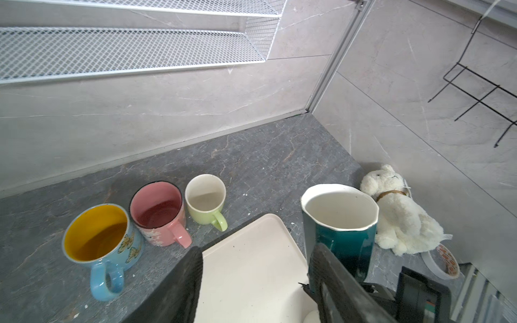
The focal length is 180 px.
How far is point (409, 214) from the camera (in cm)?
46.6
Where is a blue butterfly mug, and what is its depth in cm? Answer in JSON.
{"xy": [100, 237], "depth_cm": 34.1}
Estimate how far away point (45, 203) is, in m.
0.39
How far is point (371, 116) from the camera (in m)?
0.67
